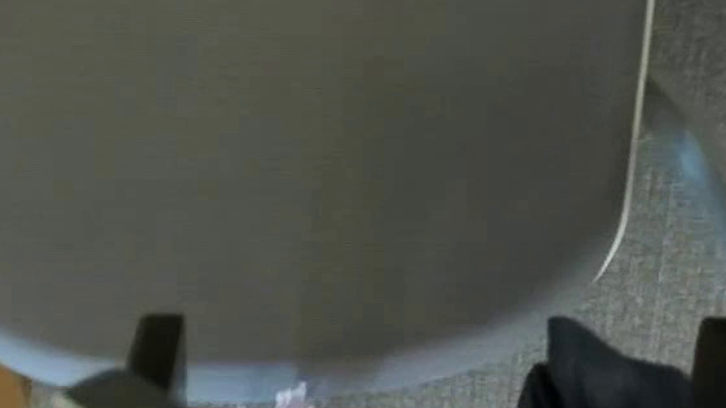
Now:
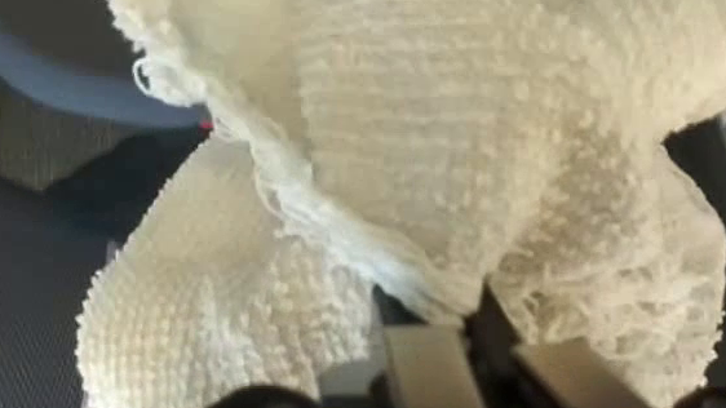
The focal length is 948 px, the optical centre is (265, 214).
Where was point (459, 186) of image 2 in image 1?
out of view
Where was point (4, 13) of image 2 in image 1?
out of view
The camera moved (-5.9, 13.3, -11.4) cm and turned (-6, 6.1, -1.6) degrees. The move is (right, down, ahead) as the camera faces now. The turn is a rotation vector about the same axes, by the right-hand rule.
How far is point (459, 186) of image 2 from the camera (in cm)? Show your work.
In image 1: out of view, so can't triangulate
Estimated depth ≈ 15.2 cm
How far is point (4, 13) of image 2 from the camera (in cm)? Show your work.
In image 1: out of view, so can't triangulate
Estimated depth ≈ 70.6 cm
